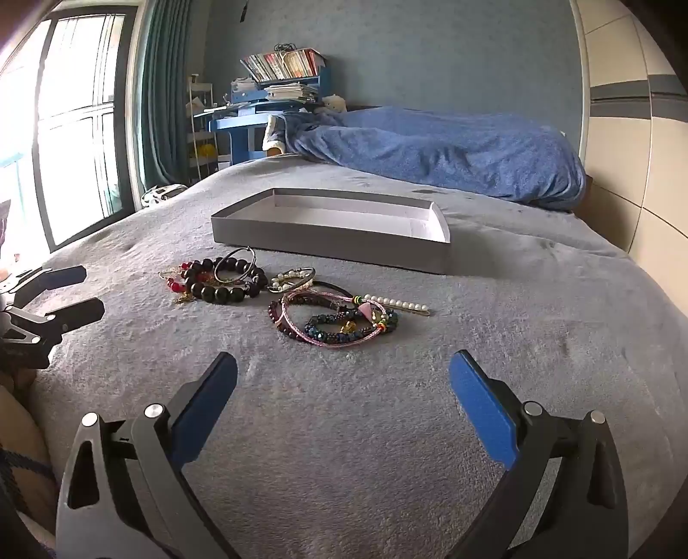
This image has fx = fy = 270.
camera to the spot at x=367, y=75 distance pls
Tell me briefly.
55.8 in, roughly.
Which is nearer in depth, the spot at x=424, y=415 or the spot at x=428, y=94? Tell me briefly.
The nearer one is the spot at x=424, y=415.
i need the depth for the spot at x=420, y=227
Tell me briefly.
15.5 in, roughly.
